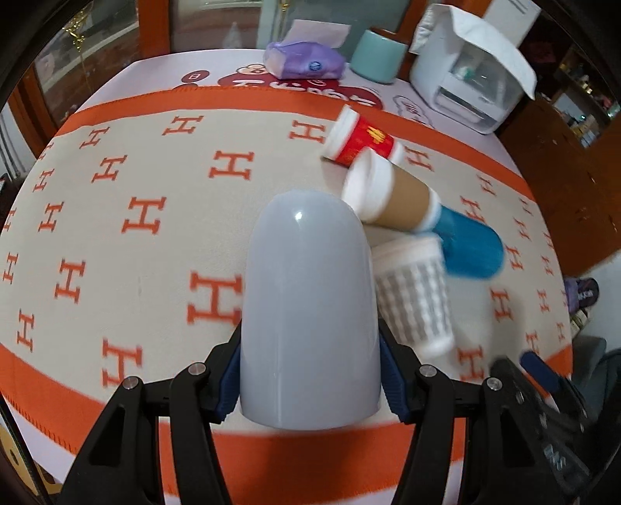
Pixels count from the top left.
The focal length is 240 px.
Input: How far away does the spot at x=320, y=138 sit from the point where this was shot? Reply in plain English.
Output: The spot at x=320, y=138 appears at a camera distance of 28 centimeters.
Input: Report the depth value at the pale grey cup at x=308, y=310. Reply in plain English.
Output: In camera coordinates, the pale grey cup at x=308, y=310 has a depth of 8 centimeters.
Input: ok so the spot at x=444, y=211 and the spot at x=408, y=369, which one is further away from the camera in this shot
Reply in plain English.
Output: Of the pair the spot at x=444, y=211 and the spot at x=408, y=369, the one farther out is the spot at x=444, y=211.
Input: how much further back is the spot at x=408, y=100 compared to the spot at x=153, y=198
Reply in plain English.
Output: The depth of the spot at x=408, y=100 minus the depth of the spot at x=153, y=198 comes out to 21 centimeters.
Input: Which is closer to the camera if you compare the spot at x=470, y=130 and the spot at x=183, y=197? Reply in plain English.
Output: Between the spot at x=470, y=130 and the spot at x=183, y=197, the one closer to the camera is the spot at x=183, y=197.
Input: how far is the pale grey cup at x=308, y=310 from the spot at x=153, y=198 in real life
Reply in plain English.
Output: The pale grey cup at x=308, y=310 lies at a distance from the spot at x=153, y=198 of about 22 centimeters.
